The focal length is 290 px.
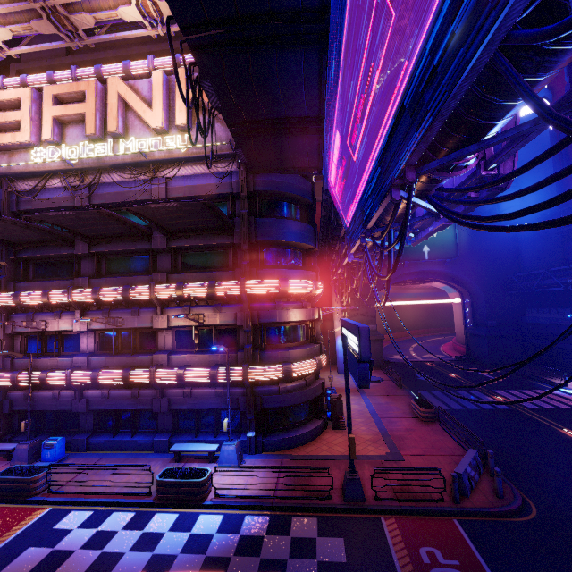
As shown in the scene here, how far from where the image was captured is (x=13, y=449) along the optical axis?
15.9 metres

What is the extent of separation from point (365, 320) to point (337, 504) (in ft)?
88.6

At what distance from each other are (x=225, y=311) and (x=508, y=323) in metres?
36.0

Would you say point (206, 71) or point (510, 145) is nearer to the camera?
point (510, 145)

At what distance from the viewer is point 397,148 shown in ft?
20.2

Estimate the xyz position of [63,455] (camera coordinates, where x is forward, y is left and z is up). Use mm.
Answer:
(15812, 12329, -9364)

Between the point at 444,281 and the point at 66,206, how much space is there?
42.6m

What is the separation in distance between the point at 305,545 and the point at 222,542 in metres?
2.85

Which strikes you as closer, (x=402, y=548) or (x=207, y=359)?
(x=402, y=548)

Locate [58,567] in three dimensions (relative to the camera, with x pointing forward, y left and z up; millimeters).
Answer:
(9172, 7295, -9043)

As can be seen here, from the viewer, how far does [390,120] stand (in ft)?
19.7

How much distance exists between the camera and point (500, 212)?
3341 centimetres

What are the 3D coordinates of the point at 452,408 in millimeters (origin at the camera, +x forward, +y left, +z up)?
(21328, -12430, -9164)

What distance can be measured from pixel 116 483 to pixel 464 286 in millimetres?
41306

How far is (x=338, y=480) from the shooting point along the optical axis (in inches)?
506

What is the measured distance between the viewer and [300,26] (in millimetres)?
7586

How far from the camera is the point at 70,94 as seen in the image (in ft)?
54.5

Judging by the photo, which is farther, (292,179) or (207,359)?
(292,179)

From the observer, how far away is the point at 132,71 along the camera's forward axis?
17328 millimetres

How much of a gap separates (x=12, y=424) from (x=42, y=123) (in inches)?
715

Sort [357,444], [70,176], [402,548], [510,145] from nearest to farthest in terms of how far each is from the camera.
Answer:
[510,145], [402,548], [357,444], [70,176]

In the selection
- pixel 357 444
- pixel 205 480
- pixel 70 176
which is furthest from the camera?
pixel 70 176

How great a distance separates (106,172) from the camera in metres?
17.3
